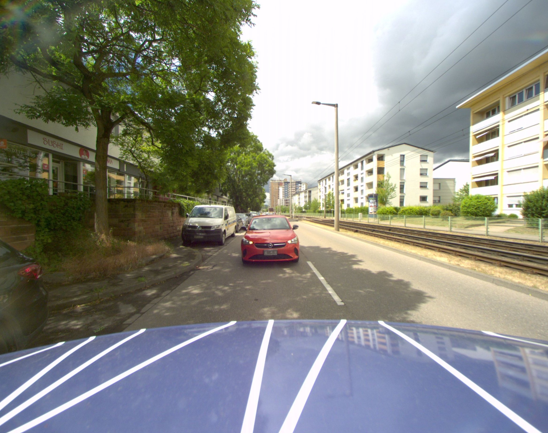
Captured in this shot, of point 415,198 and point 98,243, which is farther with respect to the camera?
point 415,198

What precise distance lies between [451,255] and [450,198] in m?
47.5

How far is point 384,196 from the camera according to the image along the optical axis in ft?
120

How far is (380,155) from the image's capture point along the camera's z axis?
44331 millimetres

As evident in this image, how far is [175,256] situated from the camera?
288 inches

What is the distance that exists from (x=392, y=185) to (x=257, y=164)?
2267 cm

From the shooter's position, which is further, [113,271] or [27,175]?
[27,175]

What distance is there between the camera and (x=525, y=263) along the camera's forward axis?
22.9 feet

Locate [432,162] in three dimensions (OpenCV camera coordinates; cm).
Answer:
(3165, -1073, 4306)

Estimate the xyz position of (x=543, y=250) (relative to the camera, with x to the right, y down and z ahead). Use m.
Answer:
(11.10, 1.41, 9.00)

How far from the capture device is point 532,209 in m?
13.6

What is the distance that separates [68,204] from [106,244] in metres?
1.99

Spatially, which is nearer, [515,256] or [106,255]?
[106,255]

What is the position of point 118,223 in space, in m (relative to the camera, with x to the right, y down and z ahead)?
(-5.61, 0.24, 7.61)

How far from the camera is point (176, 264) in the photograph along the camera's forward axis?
21.0ft

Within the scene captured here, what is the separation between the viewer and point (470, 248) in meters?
10.4

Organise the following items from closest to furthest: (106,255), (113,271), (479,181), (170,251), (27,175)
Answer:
(113,271)
(106,255)
(170,251)
(27,175)
(479,181)

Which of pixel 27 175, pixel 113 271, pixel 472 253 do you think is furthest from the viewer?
pixel 27 175

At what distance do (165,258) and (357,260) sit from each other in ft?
20.2

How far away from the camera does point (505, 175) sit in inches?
905

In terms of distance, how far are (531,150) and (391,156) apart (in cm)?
2287

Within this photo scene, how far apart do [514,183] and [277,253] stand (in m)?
29.7

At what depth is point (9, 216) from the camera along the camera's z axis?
12.6 ft
